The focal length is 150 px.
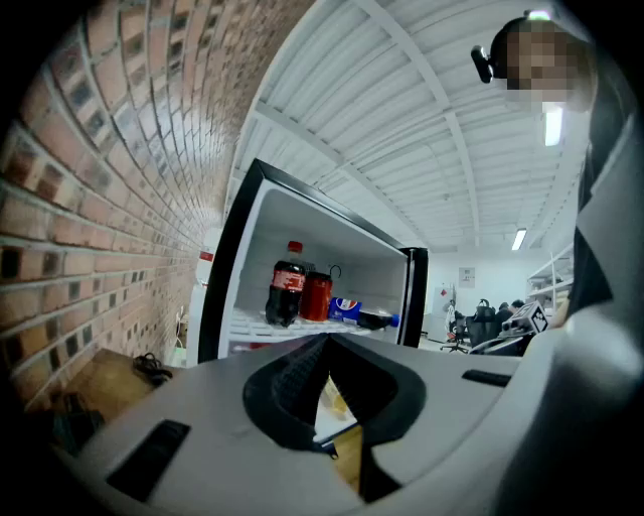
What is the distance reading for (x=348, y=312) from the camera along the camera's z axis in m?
0.35

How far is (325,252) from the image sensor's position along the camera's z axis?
41.8 cm

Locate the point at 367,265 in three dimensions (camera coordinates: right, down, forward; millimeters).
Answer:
(131, 24, 434)

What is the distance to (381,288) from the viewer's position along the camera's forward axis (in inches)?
15.36

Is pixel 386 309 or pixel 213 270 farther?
pixel 386 309

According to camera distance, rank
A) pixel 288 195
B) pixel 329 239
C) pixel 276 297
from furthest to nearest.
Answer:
pixel 329 239 → pixel 276 297 → pixel 288 195

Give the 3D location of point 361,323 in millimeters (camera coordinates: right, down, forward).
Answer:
(92, 157, 339)

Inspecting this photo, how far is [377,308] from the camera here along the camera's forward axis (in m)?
0.38

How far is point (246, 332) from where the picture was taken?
199mm

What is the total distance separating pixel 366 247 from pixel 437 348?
9.371 feet

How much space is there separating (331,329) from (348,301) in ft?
0.32

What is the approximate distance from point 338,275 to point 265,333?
31.8 cm

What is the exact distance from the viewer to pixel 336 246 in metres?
0.36

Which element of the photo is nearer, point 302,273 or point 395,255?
point 302,273

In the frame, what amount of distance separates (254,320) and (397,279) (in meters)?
0.34

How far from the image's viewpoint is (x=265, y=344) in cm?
20.3

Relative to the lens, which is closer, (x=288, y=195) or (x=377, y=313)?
(x=288, y=195)

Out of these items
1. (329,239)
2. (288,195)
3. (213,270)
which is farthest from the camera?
(329,239)

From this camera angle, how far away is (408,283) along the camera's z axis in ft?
1.16

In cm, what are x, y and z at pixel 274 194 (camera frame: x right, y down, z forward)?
(-6.6, -8.6, 19.2)

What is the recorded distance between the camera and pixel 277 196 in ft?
0.64

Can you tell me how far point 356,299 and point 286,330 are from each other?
25.8cm

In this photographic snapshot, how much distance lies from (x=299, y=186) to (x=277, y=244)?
200 millimetres
